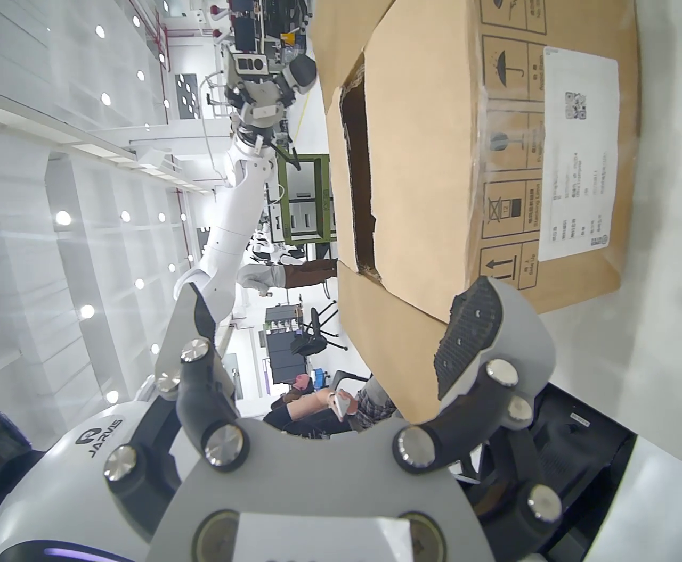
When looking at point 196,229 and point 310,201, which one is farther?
point 196,229

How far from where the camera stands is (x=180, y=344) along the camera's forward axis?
8.8 centimetres

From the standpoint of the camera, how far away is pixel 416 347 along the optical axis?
8.96 inches

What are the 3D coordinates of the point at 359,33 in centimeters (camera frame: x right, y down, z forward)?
(2.1, -23.0, 22.8)

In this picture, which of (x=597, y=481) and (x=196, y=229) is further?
(x=196, y=229)

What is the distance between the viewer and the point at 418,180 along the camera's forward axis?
0.613ft

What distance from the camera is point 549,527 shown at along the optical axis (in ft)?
0.169

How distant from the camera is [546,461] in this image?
561 mm

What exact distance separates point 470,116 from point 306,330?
3.830 metres

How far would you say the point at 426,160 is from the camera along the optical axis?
17.5 centimetres

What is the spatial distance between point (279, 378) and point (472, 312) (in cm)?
504.7

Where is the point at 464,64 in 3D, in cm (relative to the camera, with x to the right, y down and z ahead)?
(7.0, -11.5, 13.1)

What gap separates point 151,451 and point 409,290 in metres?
0.199

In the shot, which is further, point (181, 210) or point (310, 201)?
point (181, 210)

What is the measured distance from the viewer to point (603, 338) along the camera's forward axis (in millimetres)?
213

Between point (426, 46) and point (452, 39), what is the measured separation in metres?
0.024

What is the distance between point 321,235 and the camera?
82.21 inches
